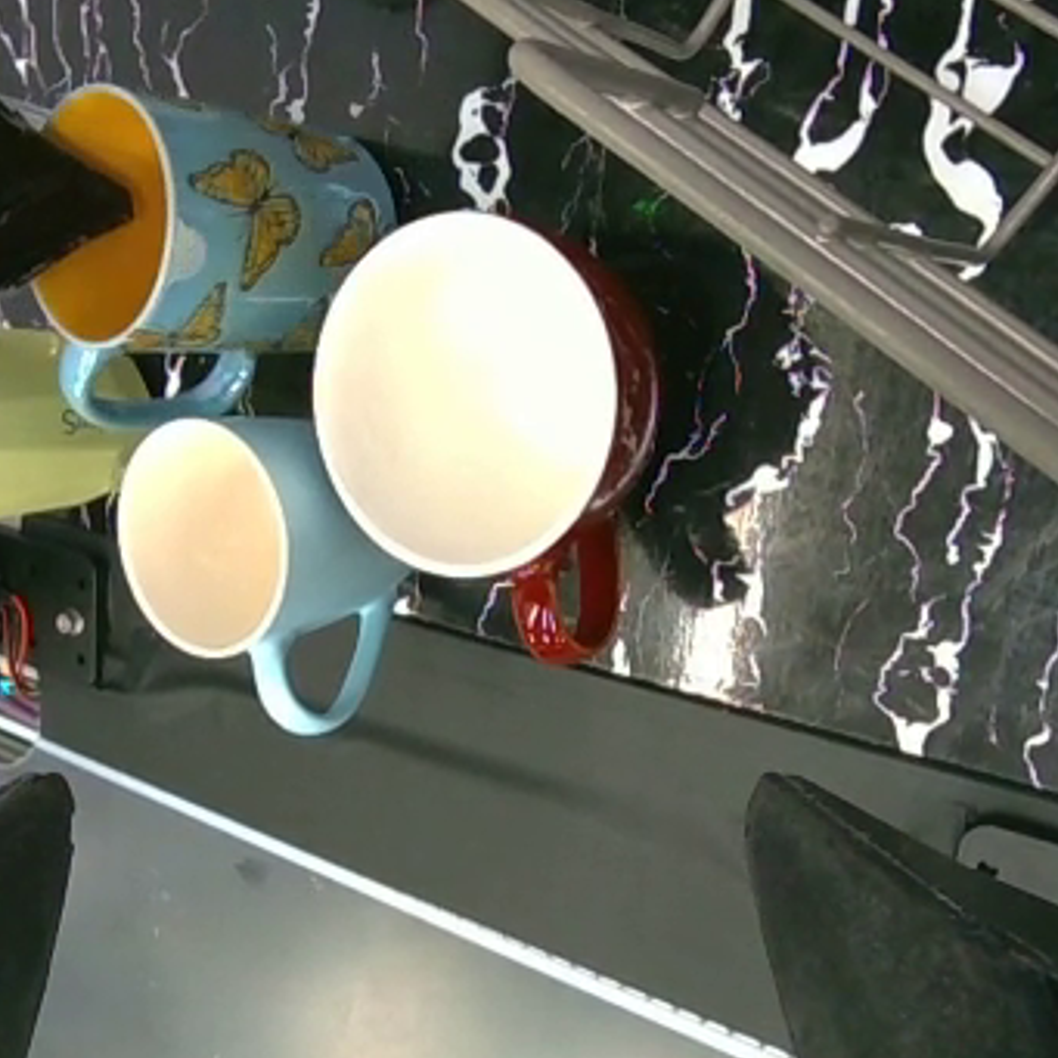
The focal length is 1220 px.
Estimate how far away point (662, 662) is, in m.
0.438
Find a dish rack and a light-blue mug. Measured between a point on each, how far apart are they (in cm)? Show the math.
Dish rack: at (727, 172), depth ~ 24.4 cm
Light-blue mug: at (243, 556), depth ~ 44.8 cm
Gap in the image plane ~ 14.2 cm
Depth gap = 44.8 - 24.4 = 20.4 cm
Distance = sqrt(gap in the image plane**2 + depth gap**2) = sqrt(14.2**2 + 20.4**2) = 24.9 cm
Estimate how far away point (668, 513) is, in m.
0.427
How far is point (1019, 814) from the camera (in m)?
0.374
